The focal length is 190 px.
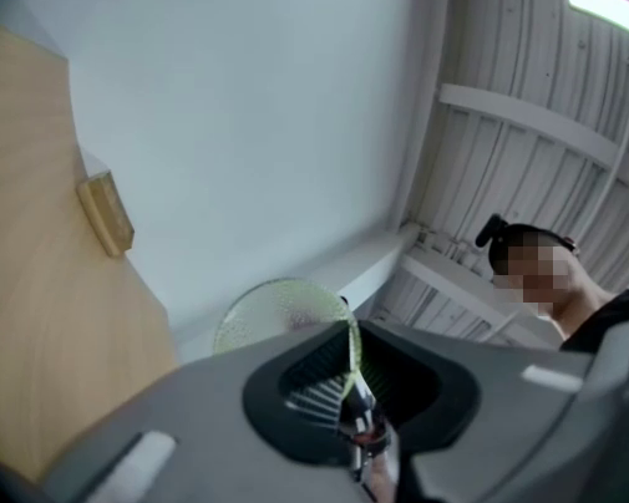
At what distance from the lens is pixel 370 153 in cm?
103.5

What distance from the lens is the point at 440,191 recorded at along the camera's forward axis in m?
1.472

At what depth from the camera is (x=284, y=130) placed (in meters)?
0.669

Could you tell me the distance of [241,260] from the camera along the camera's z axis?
911 millimetres

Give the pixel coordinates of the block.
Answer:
(106, 212)

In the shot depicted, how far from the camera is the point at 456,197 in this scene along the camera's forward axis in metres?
1.371

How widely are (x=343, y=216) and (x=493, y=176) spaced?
1307 millimetres

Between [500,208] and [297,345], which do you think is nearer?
[297,345]

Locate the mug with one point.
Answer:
(274, 315)

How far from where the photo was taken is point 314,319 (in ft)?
0.408

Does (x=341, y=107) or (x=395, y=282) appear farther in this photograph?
(x=395, y=282)

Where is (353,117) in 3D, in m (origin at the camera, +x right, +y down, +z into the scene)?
(0.184, -0.691, 0.809)

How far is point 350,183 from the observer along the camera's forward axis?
108.7 cm

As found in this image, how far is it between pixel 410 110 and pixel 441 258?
4.866ft

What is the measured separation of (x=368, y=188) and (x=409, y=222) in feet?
3.037

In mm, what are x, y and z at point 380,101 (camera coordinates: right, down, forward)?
(360, -862, 832)

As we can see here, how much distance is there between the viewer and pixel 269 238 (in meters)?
0.948

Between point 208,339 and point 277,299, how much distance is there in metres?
1.102

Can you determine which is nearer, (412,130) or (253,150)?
(253,150)
